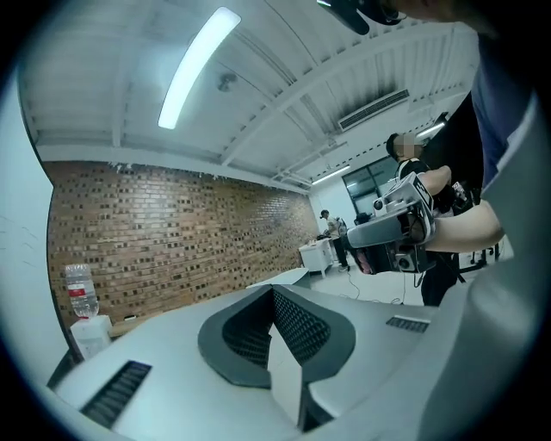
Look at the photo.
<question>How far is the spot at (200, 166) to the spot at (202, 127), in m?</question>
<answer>0.597 meters</answer>
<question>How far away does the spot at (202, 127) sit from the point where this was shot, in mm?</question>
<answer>1490 millimeters</answer>
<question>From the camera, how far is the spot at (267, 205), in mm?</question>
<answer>2740 millimeters</answer>
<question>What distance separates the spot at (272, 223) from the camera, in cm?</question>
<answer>267.5 centimeters</answer>
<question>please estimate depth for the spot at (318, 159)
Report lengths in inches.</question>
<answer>113.7 inches</answer>
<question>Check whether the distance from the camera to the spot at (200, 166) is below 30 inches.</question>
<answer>No</answer>
